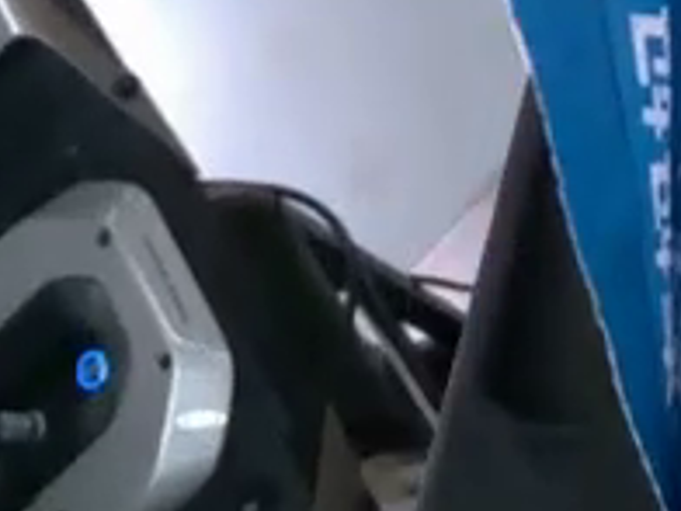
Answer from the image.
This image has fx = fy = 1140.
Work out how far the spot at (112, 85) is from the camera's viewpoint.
0.477 m
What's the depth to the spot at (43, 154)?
0.479 m
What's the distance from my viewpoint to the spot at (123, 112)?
0.469 m
